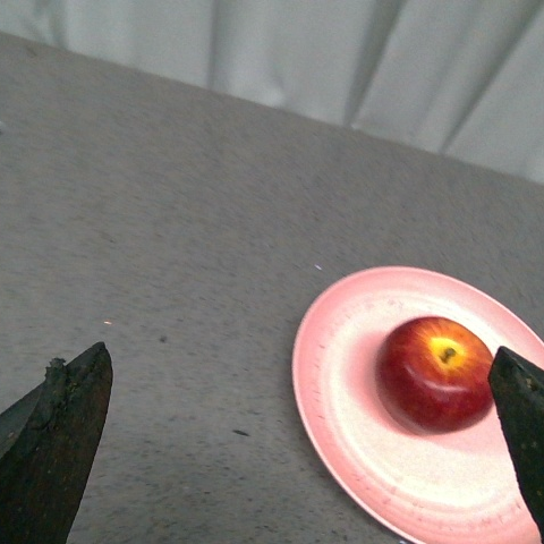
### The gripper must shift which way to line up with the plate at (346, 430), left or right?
right

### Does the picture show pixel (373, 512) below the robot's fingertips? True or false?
True

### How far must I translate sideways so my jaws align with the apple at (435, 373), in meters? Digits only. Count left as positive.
-0.106

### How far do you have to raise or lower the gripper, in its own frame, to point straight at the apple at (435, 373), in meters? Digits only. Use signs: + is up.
-0.130

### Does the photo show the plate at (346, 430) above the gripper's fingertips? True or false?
False

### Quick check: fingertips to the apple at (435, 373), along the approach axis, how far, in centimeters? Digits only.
14.0

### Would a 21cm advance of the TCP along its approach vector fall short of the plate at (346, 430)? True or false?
False

